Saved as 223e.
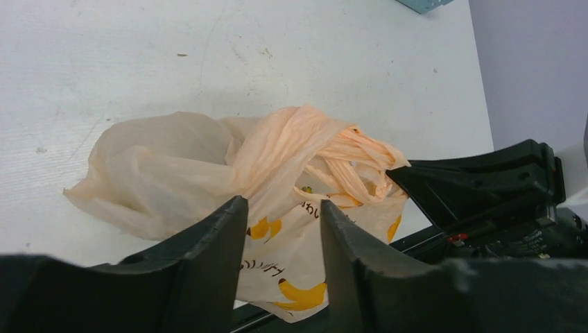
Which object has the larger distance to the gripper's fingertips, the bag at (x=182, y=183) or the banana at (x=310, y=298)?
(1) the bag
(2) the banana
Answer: (2) the banana
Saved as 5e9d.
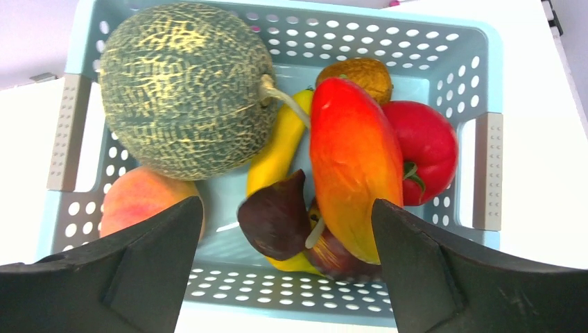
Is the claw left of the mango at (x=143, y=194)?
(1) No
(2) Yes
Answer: (1) No
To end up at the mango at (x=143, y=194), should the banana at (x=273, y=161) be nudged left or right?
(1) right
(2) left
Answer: (2) left
